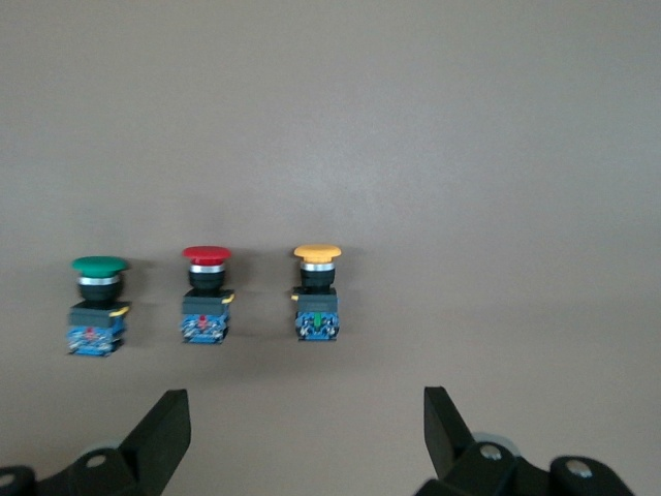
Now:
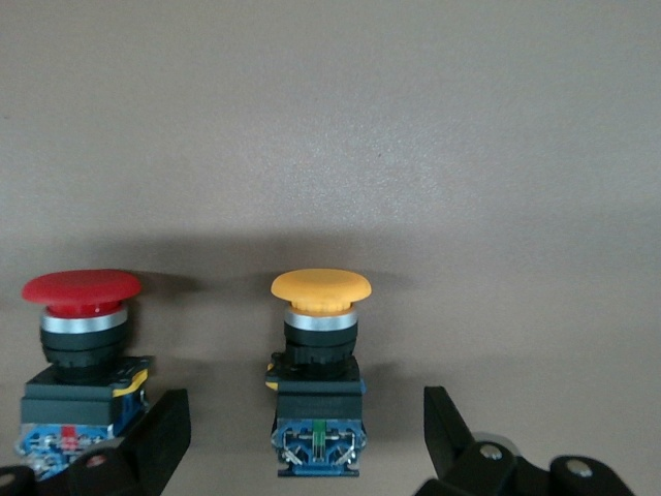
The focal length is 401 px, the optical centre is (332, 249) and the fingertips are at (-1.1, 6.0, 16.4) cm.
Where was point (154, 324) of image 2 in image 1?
[234, 273]
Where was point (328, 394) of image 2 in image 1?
[321, 301]
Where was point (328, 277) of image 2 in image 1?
[321, 246]
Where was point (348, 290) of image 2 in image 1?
[330, 252]
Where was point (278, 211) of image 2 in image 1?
[295, 216]
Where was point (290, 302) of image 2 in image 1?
[303, 257]
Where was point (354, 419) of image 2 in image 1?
[334, 312]
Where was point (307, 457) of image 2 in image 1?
[312, 331]
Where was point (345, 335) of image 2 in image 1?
[329, 273]
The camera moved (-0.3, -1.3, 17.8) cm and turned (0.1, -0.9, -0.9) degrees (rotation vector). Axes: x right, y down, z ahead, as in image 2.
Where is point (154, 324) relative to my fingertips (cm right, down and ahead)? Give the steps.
In image 1: (234, 273)
Lens distortion: small
Without the rotation = (234, 273) rotated by (-0.1, 0.9, 0.9) degrees = (240, 272)
Shift in x = 240 - 154 = 86 px
Pixels from centre = 240 - 332 = -92 px
Depth = (focal length * move right - pixels from centre * move ahead) / shift = (401 * (-0.3) - (-92) * 17.8) / 86 = (-120.3 - (-1637.6)) / 86 = 1517.3 / 86 = 17.6 cm
Right of the camera = (x - centre x) * depth / focal length = (154 - 332) * 17.6 / 401 = -7.8 cm
Down from the camera = (y - centre y) * depth / focal length = (324 - 249) * 17.6 / 401 = 3.3 cm
From the fingertips = (right, down, depth) - fingertips = (-7.8, 3.3, 17.6) - (-1.1, 6.0, 16.4) = (-6.7, -2.7, 1.2) cm
Would the fingertips close on that exact spot? no
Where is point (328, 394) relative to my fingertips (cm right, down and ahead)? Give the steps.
In image 1: (321, 301)
Lens distortion: small
Without the rotation = (321, 301) rotated by (-0.1, 0.9, 0.9) degrees = (326, 302)
Shift in y = 302 - 394 = -92 px
Pixels from centre = 302 - 249 = 53 px
Depth = (focal length * move down - pixels from centre * move ahead) / shift = (401 * (-1.3) - 53 * 17.8) / (-92) = (-521.3 - 943.4) / (-92) = -1464.7 / (-92) = 15.9 cm
Right of the camera = (x - centre x) * depth / focal length = (328 - 332) * 15.9 / 401 = -0.2 cm
Down from the camera = (y - centre y) * depth / focal length = (394 - 249) * 15.9 / 401 = 5.7 cm
From the fingertips = (right, down, depth) - fingertips = (-0.2, 5.7, 15.9) - (-1.1, 6.0, 16.4) = (0.9, -0.3, -0.5) cm
Would the fingertips close on that exact spot? yes
